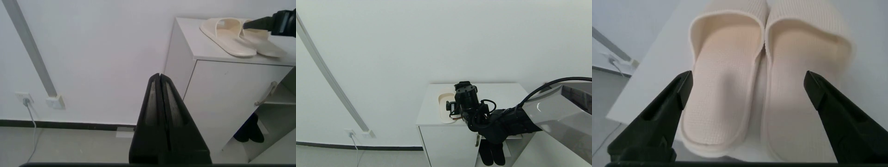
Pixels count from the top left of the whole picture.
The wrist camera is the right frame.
shallower of point column 752, row 44 and point column 617, row 130 - point column 752, row 44
distance camera to point column 748, row 87 - 185 millimeters
est. distance point column 752, row 44 to point column 617, row 130 - 1189 millimeters
